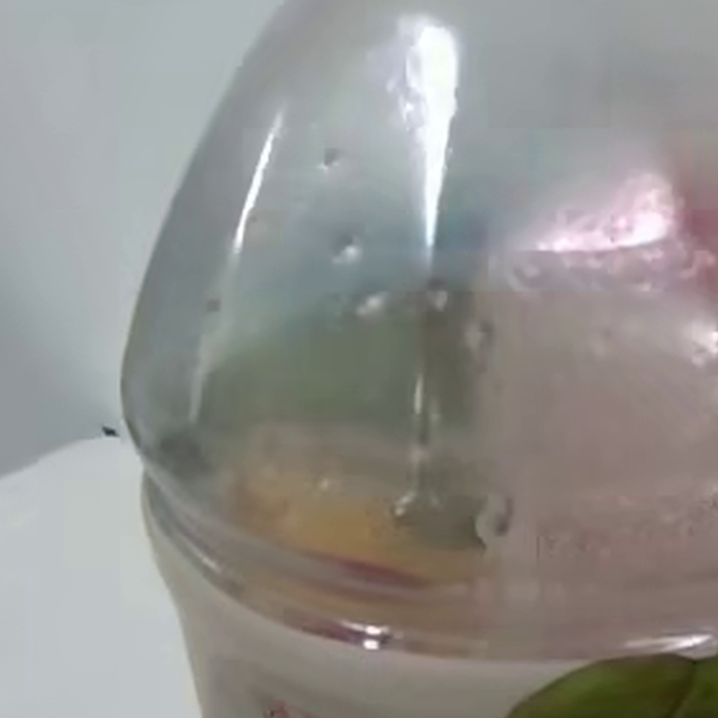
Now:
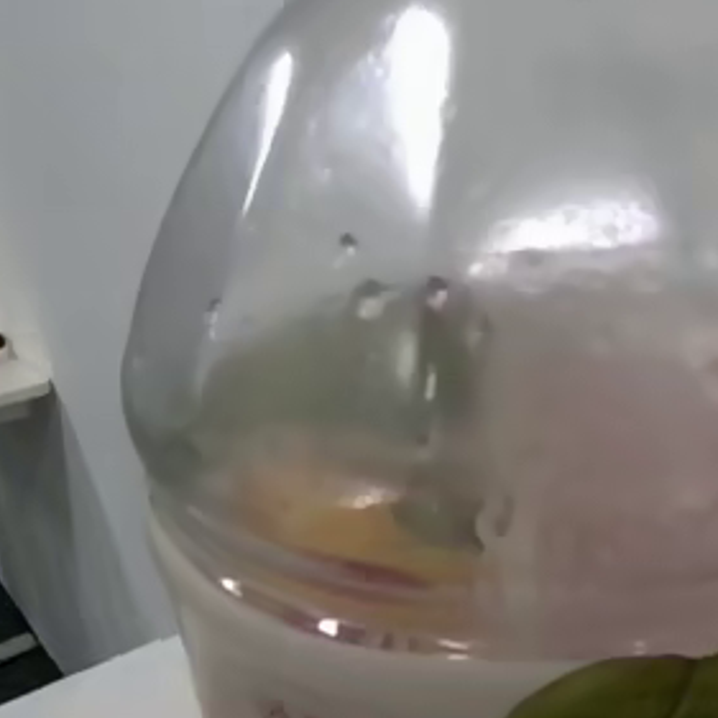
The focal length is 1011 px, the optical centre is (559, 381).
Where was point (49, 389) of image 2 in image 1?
out of view
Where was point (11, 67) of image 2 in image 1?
out of view
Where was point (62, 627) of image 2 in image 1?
out of view
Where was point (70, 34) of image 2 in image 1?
out of view
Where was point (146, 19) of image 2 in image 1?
out of view
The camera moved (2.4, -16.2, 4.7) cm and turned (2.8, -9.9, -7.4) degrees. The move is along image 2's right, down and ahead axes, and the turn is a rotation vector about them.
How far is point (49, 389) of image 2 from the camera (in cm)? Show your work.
Match in image 1: out of view, so can't triangulate
Depth by eye: about 141.3 cm
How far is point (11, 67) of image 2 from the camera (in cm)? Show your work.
Match in image 1: out of view, so can't triangulate
Depth by eye: about 112.4 cm
